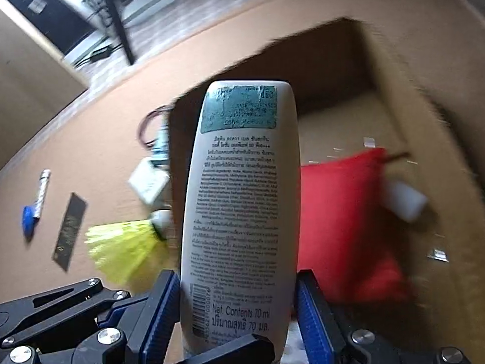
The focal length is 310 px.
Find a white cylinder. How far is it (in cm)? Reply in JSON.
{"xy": [242, 191], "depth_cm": 10.9}
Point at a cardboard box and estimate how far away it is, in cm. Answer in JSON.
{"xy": [353, 87], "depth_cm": 22.6}
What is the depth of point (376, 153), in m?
0.178
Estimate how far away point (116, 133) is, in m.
0.377
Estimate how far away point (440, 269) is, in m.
0.159
